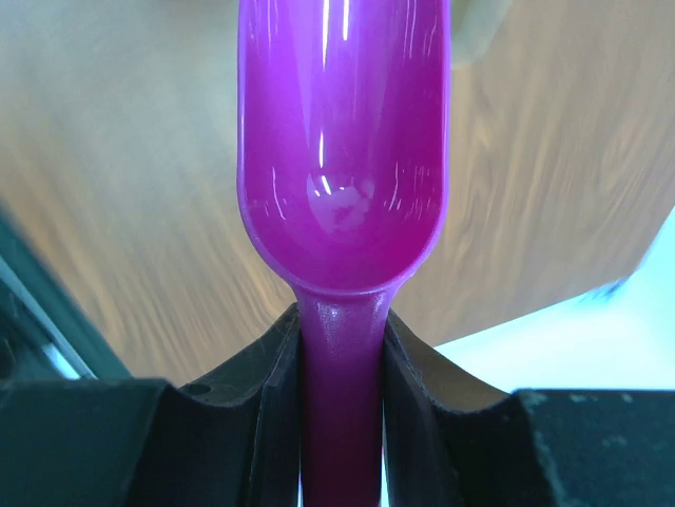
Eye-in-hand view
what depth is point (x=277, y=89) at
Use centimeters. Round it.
11cm
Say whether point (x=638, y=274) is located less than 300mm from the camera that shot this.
no
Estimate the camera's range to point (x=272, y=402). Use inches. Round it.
3in
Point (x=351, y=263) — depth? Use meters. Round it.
0.12m
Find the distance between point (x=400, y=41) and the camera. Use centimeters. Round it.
11cm
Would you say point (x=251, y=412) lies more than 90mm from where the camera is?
no
